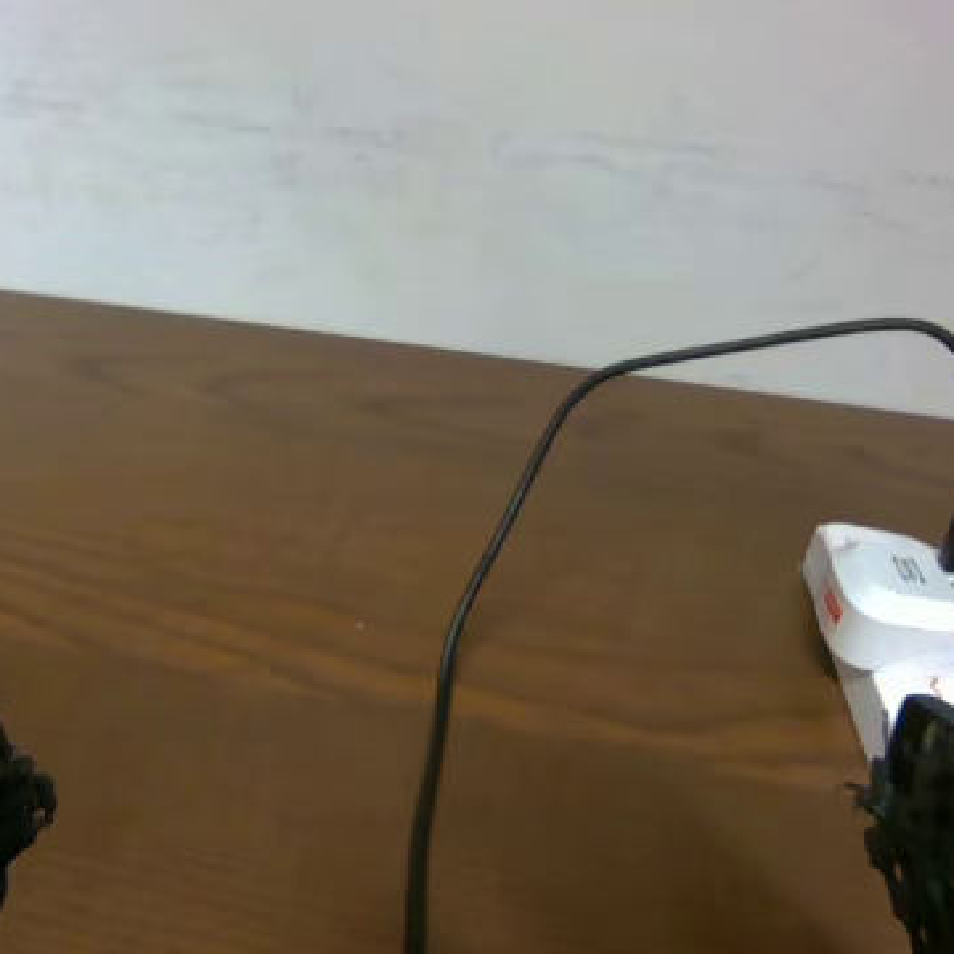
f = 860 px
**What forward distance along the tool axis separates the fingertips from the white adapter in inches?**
7.5 in or so.

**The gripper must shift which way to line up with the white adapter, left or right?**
Confirmed: right.

